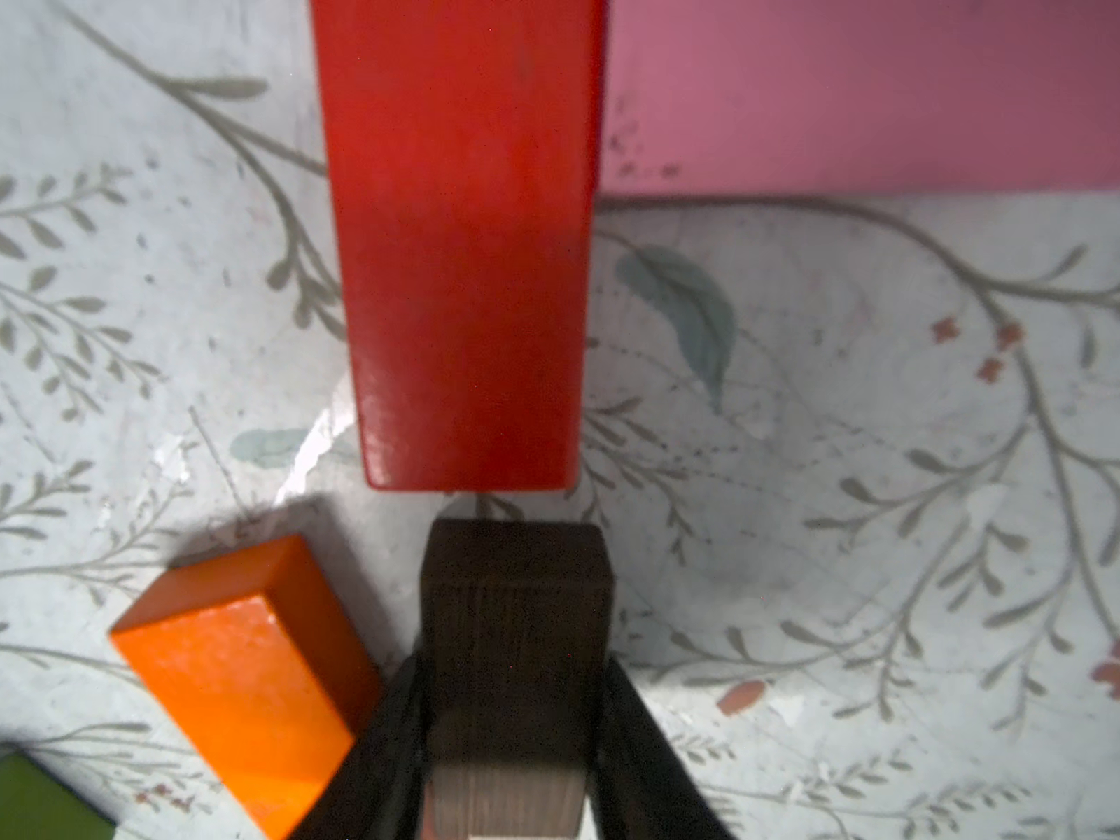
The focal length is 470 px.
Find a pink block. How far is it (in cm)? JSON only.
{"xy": [756, 94], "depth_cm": 4.7}
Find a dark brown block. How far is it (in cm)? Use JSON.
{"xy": [518, 582], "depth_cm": 6.8}
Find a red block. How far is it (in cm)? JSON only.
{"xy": [458, 85], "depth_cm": 4.8}
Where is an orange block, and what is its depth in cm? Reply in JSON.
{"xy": [238, 640], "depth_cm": 7.1}
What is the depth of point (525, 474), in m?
0.063
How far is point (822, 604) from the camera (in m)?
0.090
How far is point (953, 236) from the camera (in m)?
0.066
